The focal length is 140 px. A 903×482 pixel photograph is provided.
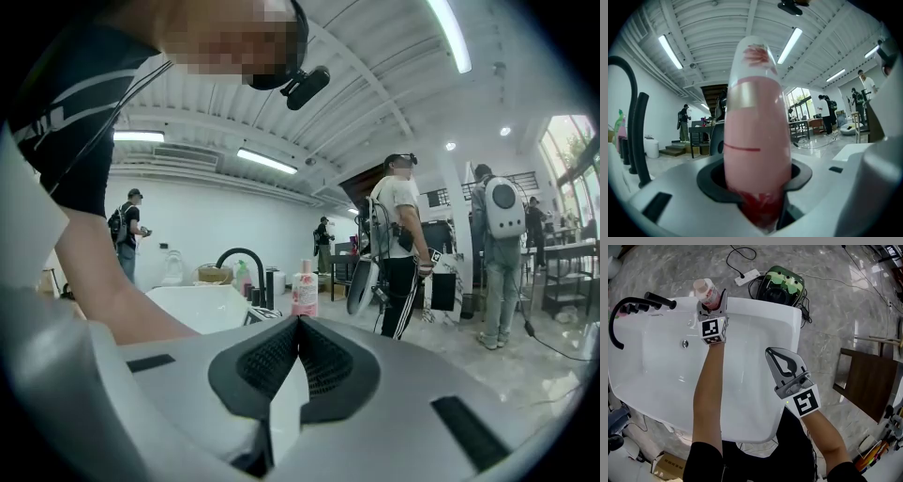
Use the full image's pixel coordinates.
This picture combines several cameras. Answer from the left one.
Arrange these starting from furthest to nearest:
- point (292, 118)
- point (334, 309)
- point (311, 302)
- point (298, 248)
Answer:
point (298, 248)
point (334, 309)
point (292, 118)
point (311, 302)

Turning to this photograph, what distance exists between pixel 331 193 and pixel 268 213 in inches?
78.56

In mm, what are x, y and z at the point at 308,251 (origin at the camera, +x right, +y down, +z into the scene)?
(221, 257, 4438)

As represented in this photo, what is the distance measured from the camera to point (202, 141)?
1930mm

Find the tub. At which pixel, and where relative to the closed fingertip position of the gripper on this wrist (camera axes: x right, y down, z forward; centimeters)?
(188,306), offset (-90.2, 45.4, 79.7)

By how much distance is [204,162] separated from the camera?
2297mm

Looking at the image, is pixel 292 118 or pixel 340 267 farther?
pixel 340 267

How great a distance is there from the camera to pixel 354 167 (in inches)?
106.92

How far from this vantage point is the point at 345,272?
2948 mm

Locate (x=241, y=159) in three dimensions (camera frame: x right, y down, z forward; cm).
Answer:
(-130.7, -184.2, 267.1)

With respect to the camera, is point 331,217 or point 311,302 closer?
point 311,302

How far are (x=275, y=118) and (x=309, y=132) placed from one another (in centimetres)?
62.6

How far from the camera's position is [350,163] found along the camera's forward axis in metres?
2.768

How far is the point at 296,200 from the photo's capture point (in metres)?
4.205

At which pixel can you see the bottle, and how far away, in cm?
[302,290], 30.6 cm

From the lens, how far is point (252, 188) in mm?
3321

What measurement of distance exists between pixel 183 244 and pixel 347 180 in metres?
4.271

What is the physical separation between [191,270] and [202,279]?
107.9cm

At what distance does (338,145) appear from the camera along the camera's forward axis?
2.354 metres
